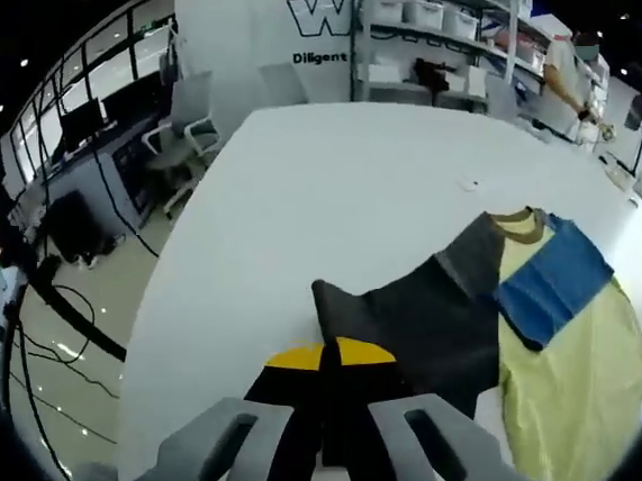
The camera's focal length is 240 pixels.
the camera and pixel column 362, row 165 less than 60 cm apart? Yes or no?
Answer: Yes
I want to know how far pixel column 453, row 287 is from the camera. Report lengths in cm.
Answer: About 17.6 cm from the camera.
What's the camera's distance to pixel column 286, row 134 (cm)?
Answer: Looks like 39.2 cm.
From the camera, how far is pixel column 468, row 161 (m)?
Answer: It's 0.330 m away.
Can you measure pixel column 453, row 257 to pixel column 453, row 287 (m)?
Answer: roughly 0.032 m
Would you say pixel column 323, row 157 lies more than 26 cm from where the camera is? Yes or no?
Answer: Yes
